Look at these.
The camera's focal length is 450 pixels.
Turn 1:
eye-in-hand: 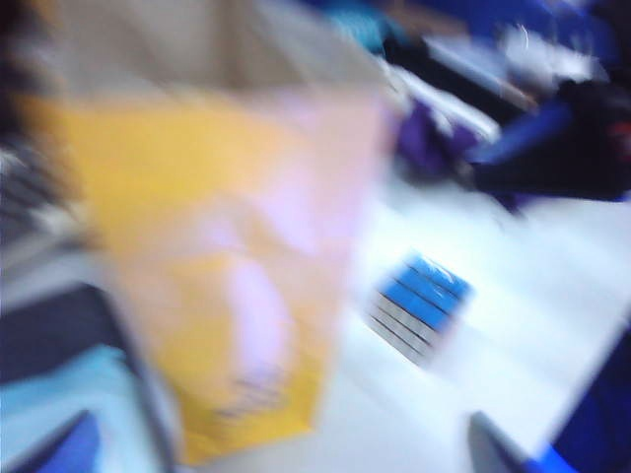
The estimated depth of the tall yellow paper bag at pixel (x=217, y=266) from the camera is 0.168 m.
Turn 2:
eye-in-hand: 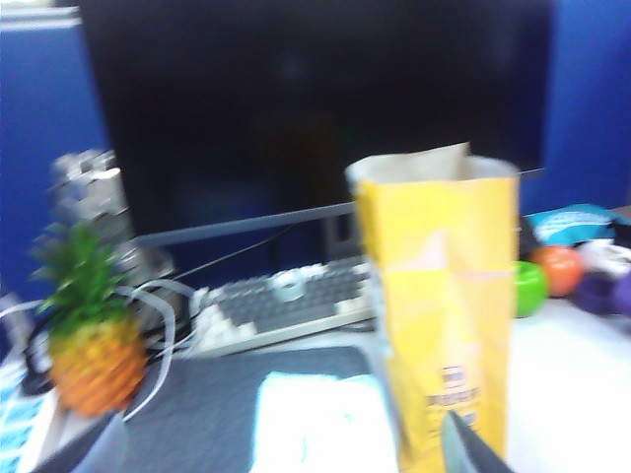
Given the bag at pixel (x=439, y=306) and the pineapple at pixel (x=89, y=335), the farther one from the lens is the pineapple.
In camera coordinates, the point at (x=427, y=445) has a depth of 0.392 m.
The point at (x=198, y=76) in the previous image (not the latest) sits 0.240 m from the camera.
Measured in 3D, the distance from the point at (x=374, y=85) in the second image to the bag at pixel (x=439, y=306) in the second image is 0.336 m.
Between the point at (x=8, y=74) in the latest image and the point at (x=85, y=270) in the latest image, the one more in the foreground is the point at (x=85, y=270) in the latest image.
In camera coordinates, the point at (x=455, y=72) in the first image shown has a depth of 0.571 m.
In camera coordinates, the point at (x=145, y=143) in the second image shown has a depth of 0.515 m.
